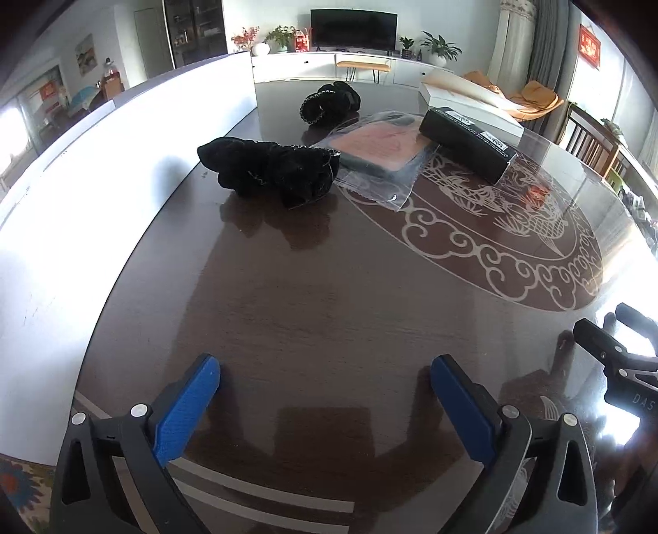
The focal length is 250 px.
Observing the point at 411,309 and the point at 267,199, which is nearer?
the point at 411,309

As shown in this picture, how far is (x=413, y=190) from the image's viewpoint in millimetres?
191

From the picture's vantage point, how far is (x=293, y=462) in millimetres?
93

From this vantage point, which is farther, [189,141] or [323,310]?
[189,141]

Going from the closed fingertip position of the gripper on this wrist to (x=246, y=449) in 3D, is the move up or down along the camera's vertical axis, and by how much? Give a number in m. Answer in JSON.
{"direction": "down", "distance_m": 0.040}

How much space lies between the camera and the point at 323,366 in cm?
11.8

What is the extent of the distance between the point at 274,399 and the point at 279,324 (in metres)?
0.04

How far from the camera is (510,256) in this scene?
0.15 metres

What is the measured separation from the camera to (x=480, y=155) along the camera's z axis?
0.19 m

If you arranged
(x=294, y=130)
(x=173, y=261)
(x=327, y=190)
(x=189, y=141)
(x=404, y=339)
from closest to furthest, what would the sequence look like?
1. (x=404, y=339)
2. (x=173, y=261)
3. (x=327, y=190)
4. (x=189, y=141)
5. (x=294, y=130)

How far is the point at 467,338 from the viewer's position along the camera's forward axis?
4.86 inches

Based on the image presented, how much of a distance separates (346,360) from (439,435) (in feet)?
0.20

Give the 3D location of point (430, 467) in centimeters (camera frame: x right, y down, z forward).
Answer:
(5.1, 8.5, 8.9)

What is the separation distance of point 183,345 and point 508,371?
18.4 centimetres

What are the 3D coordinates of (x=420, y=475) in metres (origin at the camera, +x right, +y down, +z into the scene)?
(0.046, 0.088, 0.087)

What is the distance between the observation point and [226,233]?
16.5 centimetres

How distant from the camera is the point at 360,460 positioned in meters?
0.09

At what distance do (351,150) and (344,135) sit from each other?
34mm

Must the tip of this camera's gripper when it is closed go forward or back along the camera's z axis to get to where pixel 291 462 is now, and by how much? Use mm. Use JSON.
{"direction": "back", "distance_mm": 38}

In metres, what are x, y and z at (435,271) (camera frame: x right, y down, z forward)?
(0.071, -0.009, 0.147)

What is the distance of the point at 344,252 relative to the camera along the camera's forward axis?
0.15 meters

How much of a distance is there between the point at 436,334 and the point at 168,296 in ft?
0.53

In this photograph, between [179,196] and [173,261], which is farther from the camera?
[179,196]

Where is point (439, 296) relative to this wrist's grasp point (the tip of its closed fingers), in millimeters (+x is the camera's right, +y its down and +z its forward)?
(69, -28, 7)

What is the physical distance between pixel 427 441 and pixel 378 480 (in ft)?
0.10

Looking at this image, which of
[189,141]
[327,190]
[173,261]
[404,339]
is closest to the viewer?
[404,339]

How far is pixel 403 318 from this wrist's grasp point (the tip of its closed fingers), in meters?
0.05
